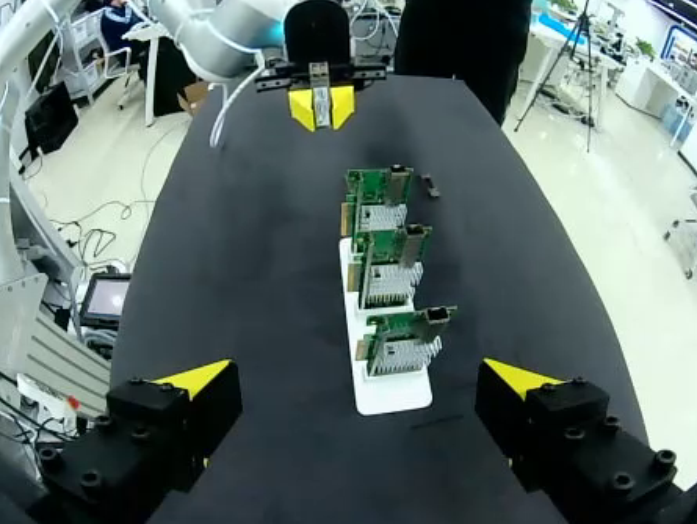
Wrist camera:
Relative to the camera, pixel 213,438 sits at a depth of 0.089 metres.
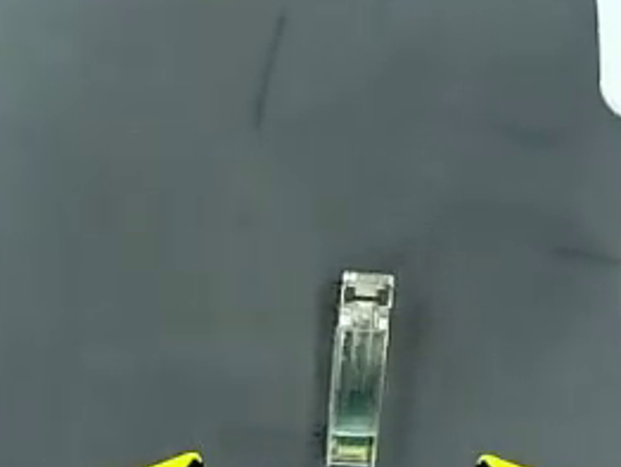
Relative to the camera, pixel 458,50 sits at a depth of 0.156 metres.
